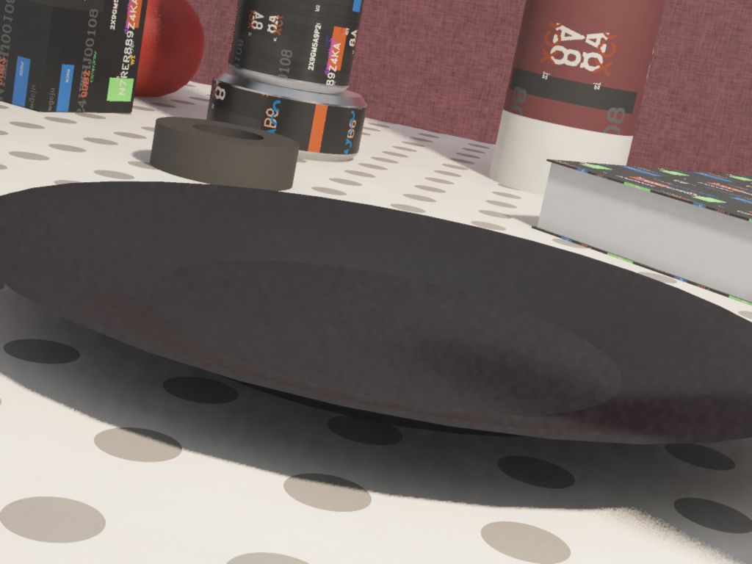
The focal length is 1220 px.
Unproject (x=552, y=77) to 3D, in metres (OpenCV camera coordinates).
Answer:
(0.096, -0.112, 0.667)

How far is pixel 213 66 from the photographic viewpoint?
3280 mm

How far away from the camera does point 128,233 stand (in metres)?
0.352

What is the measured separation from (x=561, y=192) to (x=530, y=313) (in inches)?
7.29

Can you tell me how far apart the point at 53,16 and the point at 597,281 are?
347 mm

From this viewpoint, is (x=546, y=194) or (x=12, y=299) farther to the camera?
(x=546, y=194)

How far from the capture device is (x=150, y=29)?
735mm

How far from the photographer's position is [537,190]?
679 millimetres

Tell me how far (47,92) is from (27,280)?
385 millimetres

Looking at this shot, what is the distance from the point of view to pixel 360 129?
2.169 feet

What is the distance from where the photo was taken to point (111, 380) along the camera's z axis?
0.261m

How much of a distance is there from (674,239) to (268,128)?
0.225 metres

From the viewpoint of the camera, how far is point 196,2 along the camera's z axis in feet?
10.725

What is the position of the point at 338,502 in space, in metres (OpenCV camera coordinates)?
(-0.007, 0.040, 0.221)

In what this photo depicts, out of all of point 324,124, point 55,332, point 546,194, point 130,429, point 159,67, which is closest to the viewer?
point 130,429

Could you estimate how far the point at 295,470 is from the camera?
23.2cm

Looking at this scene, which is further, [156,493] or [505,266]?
[505,266]
